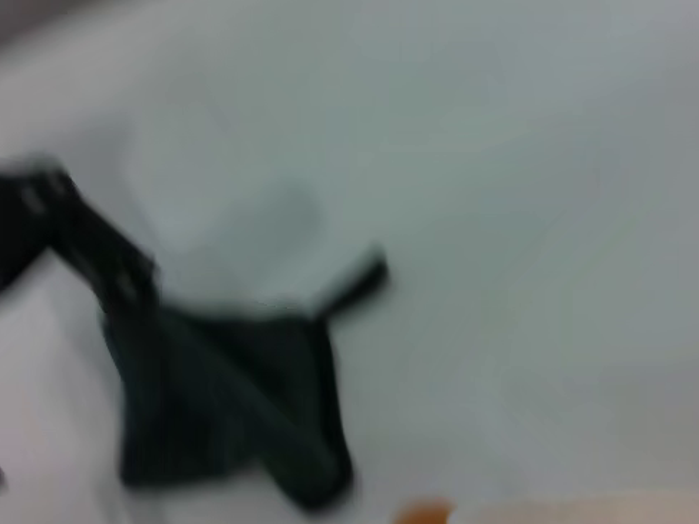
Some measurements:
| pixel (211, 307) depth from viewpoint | 443 millimetres |
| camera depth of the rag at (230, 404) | 352 millimetres |
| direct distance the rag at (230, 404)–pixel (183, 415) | 28 millimetres |
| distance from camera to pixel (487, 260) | 417 millimetres |
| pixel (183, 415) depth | 367 millimetres |
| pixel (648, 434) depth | 332 millimetres |
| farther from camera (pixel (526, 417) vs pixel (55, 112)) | Pixel (55, 112) |
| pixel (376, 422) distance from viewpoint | 369 millimetres |
